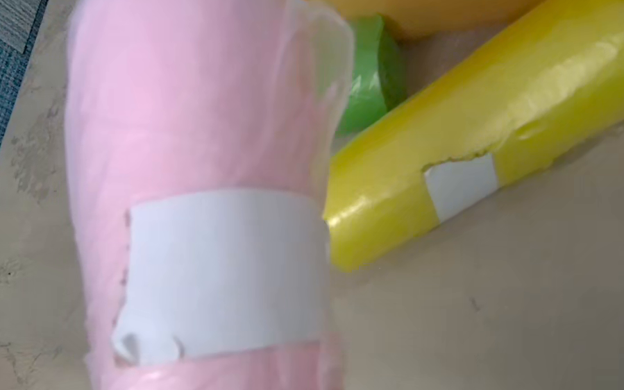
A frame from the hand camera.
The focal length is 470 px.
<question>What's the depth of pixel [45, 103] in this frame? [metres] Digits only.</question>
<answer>0.502</answer>
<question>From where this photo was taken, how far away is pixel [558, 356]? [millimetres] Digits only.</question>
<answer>190</answer>
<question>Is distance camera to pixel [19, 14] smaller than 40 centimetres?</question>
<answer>No</answer>
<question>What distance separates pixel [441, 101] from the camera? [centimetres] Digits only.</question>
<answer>20.1</answer>
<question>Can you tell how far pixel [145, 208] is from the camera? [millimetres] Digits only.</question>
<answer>71</answer>
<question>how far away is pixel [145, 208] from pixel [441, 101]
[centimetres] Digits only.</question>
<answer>15.4</answer>
